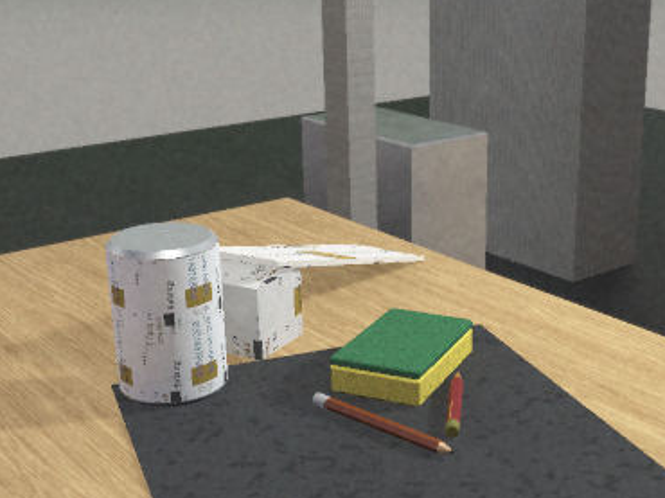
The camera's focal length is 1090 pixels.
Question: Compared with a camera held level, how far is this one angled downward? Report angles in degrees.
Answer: around 18°

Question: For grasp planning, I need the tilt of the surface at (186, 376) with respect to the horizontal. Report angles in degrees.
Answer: around 90°

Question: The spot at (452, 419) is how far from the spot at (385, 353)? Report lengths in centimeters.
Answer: around 8.2 centimeters

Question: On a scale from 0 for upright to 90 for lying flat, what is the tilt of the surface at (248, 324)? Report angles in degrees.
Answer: around 0°

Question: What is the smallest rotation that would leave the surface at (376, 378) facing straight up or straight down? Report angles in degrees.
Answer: around 89°

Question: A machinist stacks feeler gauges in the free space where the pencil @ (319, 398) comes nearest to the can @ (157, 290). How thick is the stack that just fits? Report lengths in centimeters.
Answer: around 6.8 centimeters

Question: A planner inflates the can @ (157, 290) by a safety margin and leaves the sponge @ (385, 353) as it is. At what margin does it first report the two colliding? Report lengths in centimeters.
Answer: around 7.4 centimeters

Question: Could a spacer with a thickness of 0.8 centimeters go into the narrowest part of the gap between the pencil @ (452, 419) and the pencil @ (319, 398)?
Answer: yes

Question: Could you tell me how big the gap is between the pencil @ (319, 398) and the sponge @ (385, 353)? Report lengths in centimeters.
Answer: around 1.6 centimeters

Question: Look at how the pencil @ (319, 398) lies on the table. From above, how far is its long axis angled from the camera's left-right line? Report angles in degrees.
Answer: around 45°

